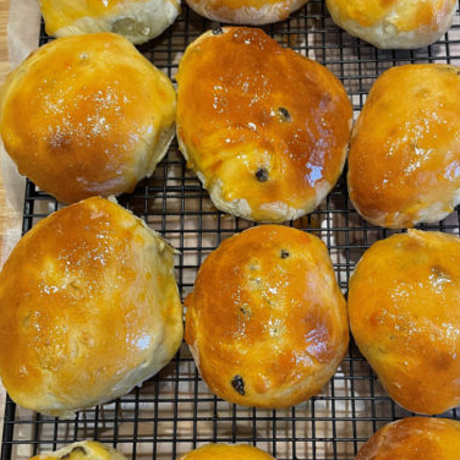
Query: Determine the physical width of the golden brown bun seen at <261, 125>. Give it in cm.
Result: 8.2 centimeters
